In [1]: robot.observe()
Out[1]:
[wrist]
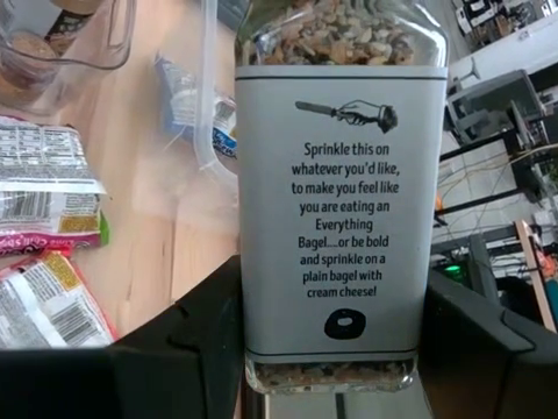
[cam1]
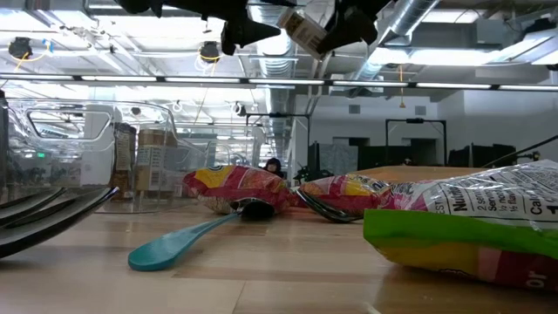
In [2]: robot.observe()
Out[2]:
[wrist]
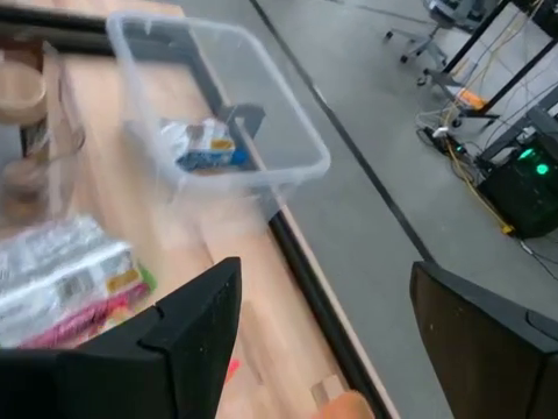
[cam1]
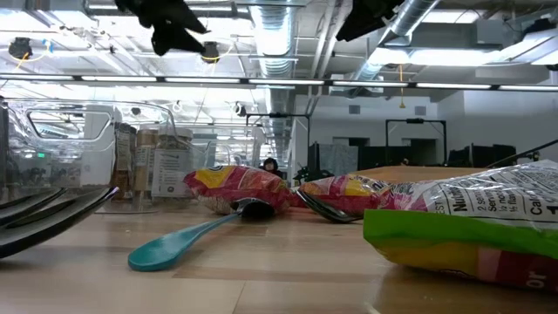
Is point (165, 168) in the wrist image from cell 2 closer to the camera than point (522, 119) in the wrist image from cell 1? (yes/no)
yes
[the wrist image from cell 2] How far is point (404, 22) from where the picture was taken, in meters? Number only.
4.02
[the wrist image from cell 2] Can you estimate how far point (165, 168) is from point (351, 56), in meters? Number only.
3.09
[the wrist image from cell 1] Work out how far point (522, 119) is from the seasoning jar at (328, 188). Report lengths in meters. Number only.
3.54
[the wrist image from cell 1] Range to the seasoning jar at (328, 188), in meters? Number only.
0.08
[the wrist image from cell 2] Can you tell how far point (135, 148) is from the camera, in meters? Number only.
0.51
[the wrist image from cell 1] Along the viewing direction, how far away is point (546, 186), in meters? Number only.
2.87
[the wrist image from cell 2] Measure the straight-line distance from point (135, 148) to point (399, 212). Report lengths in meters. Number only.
1.86
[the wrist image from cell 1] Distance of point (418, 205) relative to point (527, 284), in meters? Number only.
3.30
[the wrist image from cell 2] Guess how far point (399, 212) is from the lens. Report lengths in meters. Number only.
2.14
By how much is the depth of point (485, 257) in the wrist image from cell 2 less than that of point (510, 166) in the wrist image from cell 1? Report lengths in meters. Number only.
0.77
